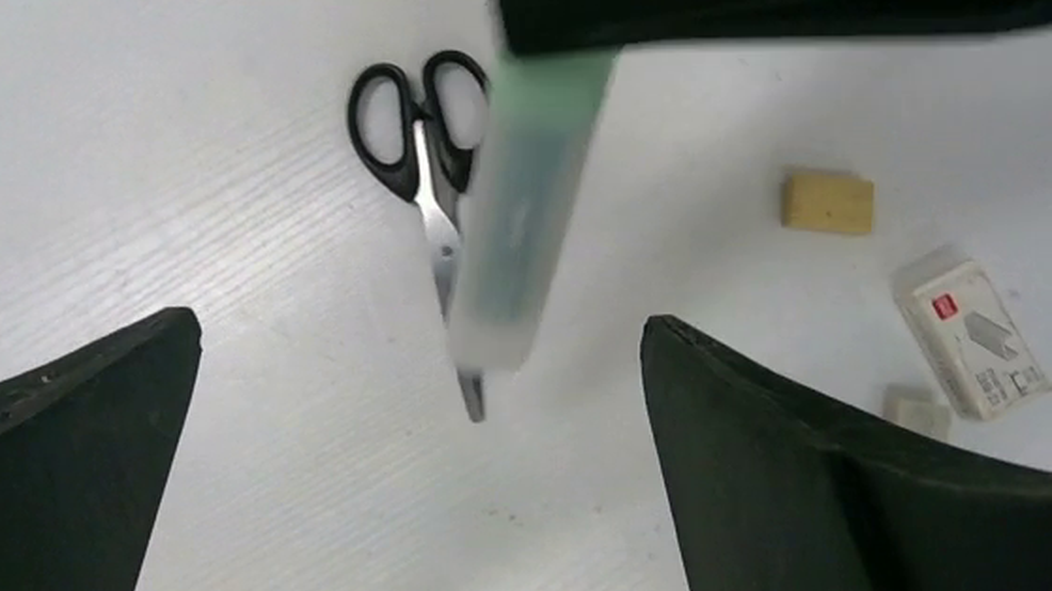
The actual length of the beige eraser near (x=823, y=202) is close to 1.4 inches.
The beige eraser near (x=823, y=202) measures 0.9 inches across.
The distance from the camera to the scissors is 12.4 inches.
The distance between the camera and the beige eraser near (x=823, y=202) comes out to 11.7 inches.
